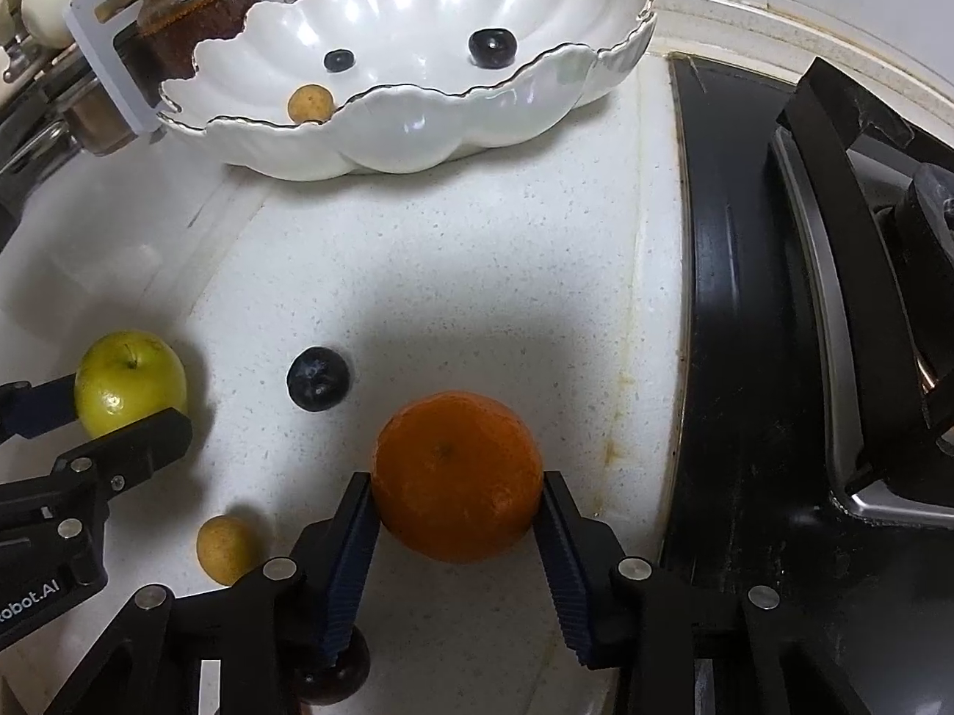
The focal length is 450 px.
- Which side of the frame, left or right, is free of the dark fruit at (316, 377)?
- Right
- Does moving the apple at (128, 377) to the image centre require decreasing its x-coordinate?
- No
- Told to pick the object farther left in the photo, which should the robot choose: the apple or the dark fruit at (316, 377)?
- The apple
